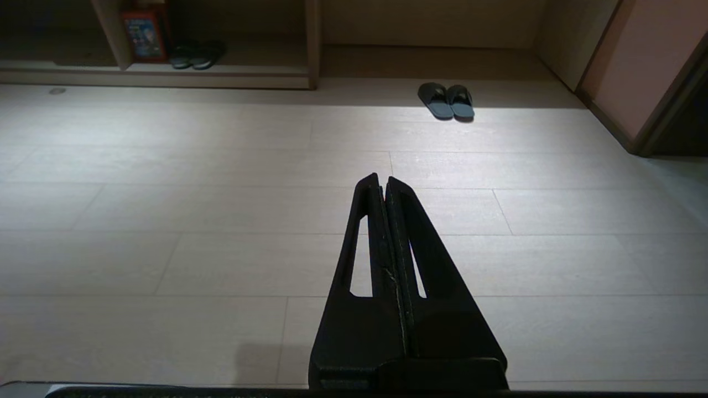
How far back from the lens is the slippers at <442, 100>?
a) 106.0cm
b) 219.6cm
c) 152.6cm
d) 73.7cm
c) 152.6cm

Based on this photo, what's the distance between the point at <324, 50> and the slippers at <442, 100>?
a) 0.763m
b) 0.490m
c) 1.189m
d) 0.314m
a) 0.763m

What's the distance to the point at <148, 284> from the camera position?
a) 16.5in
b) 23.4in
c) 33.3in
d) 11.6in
c) 33.3in

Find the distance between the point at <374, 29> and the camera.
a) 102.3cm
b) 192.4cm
b) 192.4cm

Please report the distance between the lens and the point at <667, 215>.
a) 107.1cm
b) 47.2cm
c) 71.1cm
a) 107.1cm

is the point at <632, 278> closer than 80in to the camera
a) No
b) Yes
b) Yes

